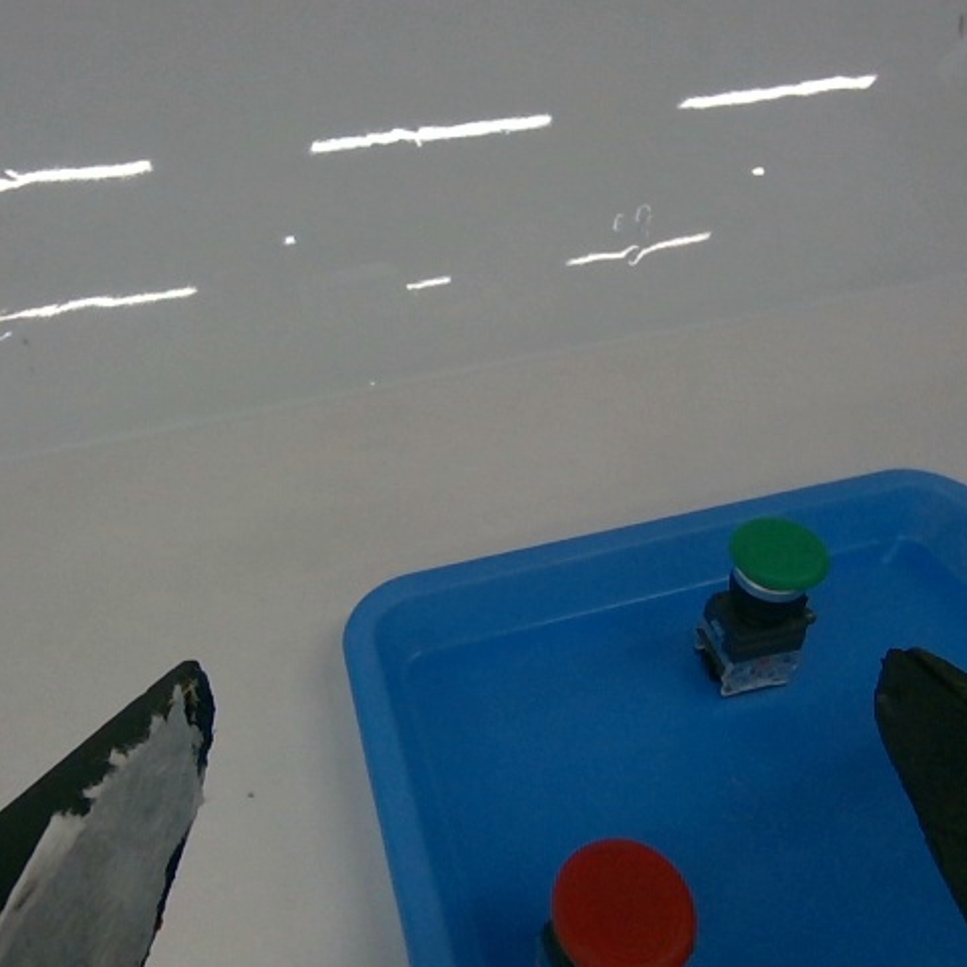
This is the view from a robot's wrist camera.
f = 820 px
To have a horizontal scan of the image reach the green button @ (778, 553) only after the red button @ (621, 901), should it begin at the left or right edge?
left
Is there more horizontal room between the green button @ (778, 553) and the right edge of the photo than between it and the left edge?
no
